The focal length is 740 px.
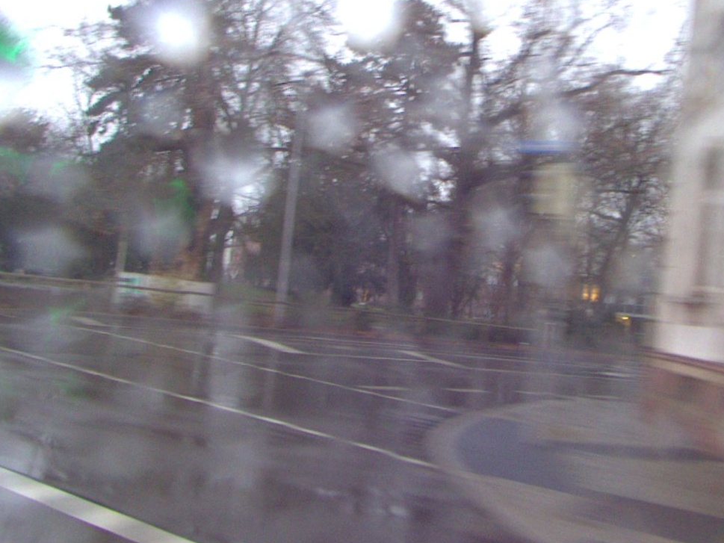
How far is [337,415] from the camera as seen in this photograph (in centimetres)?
928

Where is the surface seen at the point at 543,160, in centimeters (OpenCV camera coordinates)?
(220, -129, 879)

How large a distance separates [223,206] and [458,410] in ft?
91.9

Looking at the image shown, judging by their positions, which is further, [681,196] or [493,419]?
[681,196]

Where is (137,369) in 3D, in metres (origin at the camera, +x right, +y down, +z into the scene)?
(-3.36, 1.43, 11.35)

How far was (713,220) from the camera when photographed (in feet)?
34.0

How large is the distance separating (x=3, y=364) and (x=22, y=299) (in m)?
12.6

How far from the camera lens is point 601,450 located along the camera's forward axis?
8.28 metres

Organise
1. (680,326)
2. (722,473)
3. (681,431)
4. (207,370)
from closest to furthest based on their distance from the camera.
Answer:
(722,473) → (681,431) → (680,326) → (207,370)

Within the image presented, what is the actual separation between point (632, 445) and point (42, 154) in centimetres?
2628

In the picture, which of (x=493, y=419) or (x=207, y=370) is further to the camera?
(x=207, y=370)

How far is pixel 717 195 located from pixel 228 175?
31.0 m

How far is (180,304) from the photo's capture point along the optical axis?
2570 cm

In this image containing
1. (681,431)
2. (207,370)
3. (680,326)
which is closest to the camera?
(681,431)

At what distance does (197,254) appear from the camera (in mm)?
33764

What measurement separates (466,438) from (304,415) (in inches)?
78.8

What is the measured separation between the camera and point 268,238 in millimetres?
43368

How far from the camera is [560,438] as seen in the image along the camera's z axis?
9.18 meters

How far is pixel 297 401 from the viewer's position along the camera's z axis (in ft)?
33.4

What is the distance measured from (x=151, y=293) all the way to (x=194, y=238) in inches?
316

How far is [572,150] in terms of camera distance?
849cm

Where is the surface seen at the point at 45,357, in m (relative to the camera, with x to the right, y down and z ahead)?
(-4.70, 1.25, 11.44)

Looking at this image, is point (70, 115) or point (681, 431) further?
point (70, 115)
